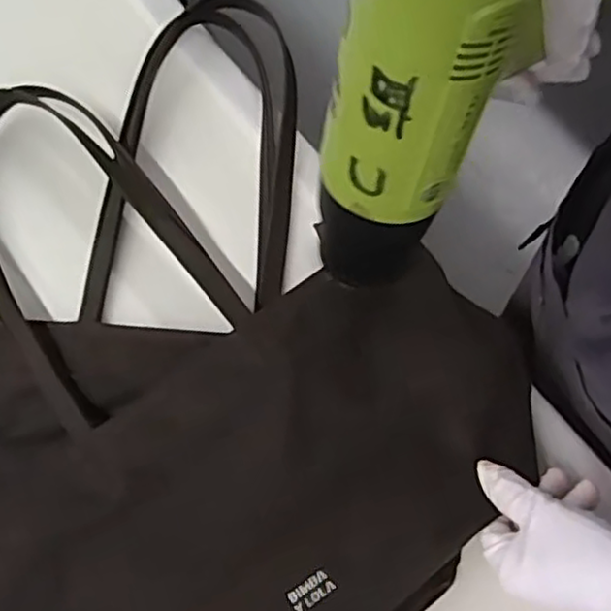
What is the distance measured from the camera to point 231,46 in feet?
1.989

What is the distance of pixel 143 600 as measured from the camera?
432mm

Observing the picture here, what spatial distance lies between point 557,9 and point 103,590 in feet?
1.359

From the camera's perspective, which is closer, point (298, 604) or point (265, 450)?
point (298, 604)

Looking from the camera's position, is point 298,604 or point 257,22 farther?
point 257,22

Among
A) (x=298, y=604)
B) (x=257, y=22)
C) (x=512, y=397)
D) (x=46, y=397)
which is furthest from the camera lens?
(x=257, y=22)

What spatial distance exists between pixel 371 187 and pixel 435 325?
0.166 metres

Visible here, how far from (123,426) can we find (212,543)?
0.101 meters

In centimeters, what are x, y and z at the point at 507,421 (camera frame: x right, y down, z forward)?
(13.6, 7.8, 44.2)

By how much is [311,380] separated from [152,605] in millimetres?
172

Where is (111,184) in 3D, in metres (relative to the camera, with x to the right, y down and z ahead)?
(-0.144, -0.089, 0.550)

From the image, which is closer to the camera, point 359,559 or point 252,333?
point 359,559

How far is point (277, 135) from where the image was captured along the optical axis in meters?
0.574

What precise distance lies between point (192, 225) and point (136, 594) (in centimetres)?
26.6

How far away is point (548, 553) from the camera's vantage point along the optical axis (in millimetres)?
364

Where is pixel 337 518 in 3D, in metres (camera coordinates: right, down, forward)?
(0.021, 0.136, 0.430)

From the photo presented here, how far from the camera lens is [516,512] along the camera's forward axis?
1.293 ft

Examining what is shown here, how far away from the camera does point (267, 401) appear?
46.6cm

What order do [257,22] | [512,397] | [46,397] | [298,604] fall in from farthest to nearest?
[257,22] → [46,397] → [512,397] → [298,604]

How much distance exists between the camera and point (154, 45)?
60.3cm

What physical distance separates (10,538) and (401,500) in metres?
0.253

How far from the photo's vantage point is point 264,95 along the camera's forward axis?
591 mm

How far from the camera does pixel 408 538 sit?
415mm
